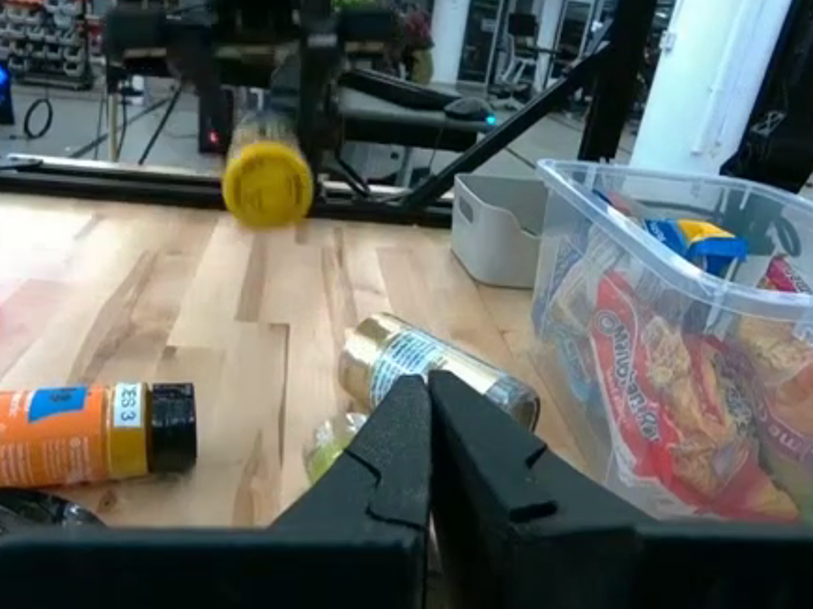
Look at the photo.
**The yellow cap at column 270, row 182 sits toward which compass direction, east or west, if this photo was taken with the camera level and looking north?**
West

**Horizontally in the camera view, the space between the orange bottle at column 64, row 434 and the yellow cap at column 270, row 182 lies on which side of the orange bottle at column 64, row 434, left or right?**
Right

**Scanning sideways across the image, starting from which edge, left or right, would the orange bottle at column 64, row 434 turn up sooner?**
Left

